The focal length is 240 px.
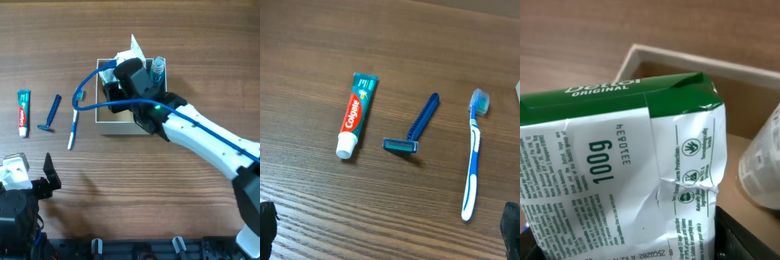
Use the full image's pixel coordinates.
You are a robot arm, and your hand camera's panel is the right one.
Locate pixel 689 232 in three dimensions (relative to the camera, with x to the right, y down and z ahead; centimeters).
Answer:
(1.1, 2.9, 6.9)

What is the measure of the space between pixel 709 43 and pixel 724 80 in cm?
14.2

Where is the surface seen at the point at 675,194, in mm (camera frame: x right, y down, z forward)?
(7, 17, 63)

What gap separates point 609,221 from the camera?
64 millimetres

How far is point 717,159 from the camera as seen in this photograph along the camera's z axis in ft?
0.197

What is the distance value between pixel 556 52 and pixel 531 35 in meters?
0.055

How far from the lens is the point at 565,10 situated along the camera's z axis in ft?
1.068

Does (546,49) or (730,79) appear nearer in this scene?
(730,79)

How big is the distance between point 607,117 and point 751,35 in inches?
10.11

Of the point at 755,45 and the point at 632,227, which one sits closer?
the point at 632,227

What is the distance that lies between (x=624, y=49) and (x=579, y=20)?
0.281ft

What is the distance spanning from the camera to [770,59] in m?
0.245

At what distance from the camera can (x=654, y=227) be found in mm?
67

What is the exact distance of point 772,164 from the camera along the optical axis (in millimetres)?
120

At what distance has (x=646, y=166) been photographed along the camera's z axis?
58mm

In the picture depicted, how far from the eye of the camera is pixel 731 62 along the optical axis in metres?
0.252

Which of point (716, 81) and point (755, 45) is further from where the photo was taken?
point (755, 45)
